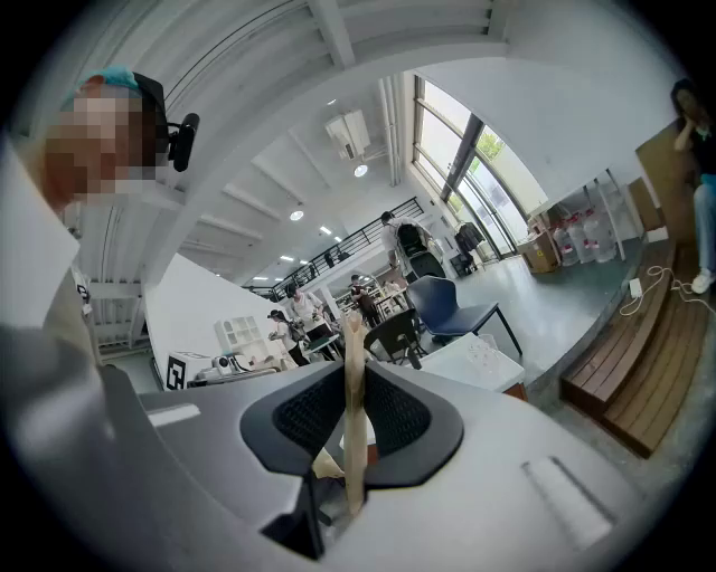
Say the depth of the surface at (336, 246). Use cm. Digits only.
703.5
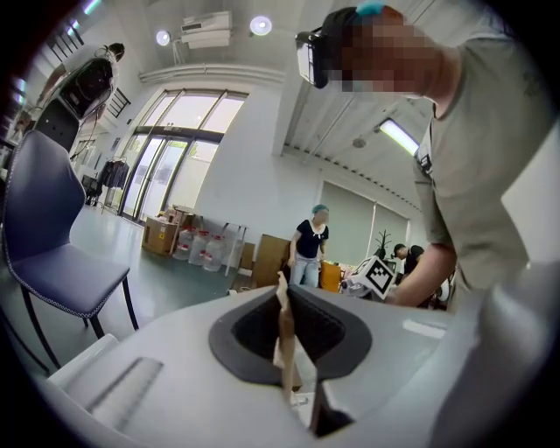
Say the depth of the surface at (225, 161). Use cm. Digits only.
239.6
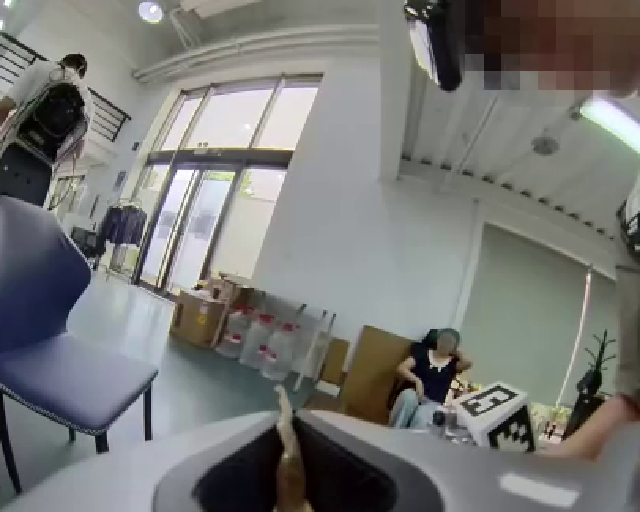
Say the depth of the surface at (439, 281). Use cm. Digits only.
239.5
